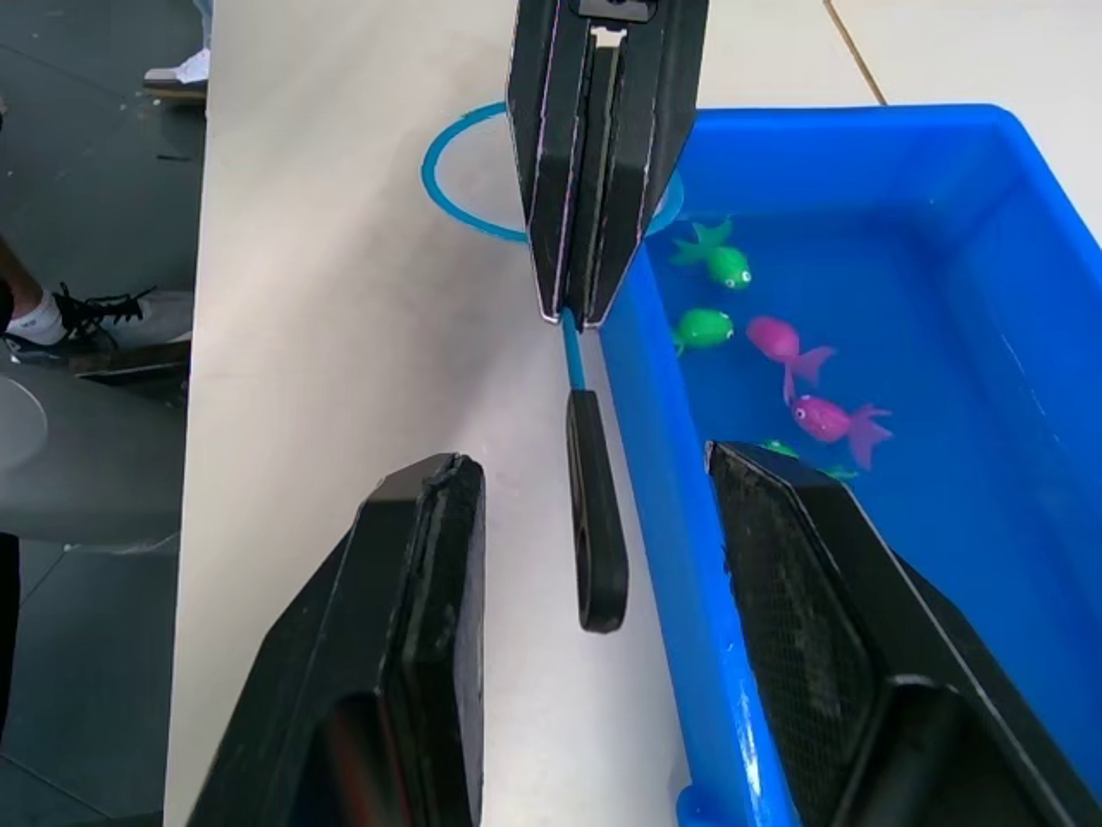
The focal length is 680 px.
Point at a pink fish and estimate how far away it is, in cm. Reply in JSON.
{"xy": [820, 417], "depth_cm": 26.7}
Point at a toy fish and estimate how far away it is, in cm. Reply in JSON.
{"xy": [729, 267], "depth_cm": 29.0}
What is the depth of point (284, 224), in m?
0.311
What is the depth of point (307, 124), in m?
0.338
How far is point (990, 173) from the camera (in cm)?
28.3
